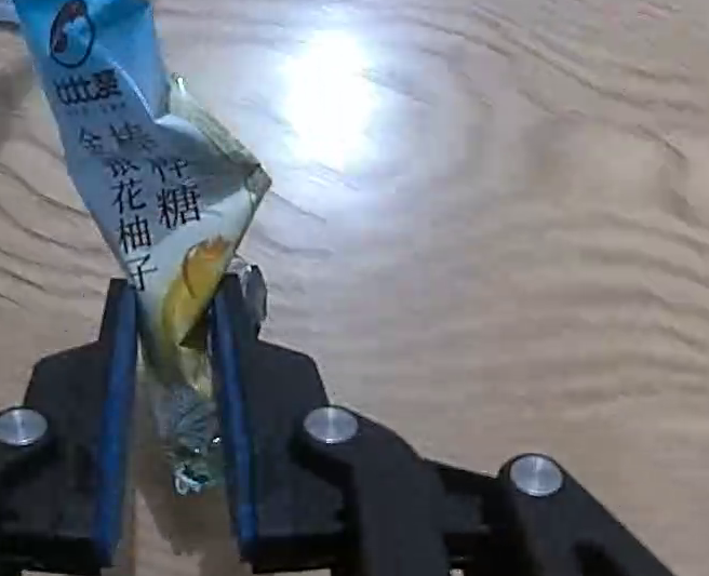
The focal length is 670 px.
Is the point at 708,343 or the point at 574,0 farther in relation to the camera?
the point at 574,0

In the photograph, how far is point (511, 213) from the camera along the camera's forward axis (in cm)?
17.6

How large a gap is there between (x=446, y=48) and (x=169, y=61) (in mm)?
85

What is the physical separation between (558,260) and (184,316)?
0.10 m

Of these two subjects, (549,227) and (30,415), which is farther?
(549,227)

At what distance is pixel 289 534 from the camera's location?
7.4 cm

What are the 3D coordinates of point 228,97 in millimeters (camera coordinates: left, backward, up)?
(35, -178, 53)

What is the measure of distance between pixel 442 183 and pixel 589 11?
0.298 ft

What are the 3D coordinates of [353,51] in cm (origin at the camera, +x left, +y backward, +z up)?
(-0.1, -18.8, 6.9)

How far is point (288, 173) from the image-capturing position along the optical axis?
6.78 inches

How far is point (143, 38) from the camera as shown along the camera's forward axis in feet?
0.35

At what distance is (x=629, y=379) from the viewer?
164mm

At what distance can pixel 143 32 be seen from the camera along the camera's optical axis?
0.351ft

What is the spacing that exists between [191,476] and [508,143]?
4.75 inches

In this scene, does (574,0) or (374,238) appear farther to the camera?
(574,0)

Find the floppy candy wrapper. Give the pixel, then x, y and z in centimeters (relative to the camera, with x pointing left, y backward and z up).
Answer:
(129,125), at (4.0, -11.1, 2.9)

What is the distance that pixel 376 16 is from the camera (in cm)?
19.3

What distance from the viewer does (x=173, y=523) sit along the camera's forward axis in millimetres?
141
